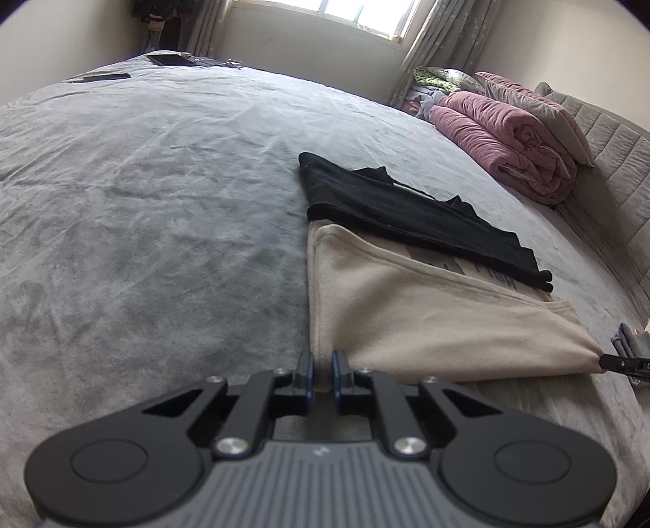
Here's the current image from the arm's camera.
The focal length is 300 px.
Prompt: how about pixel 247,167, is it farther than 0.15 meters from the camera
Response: yes

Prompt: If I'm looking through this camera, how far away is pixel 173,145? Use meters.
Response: approx. 0.331 meters

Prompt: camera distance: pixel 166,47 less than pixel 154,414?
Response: no

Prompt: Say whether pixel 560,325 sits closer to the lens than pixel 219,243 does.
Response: no

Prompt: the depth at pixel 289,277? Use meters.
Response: approx. 0.223 meters

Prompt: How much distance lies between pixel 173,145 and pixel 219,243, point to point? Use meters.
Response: approx. 0.215 meters

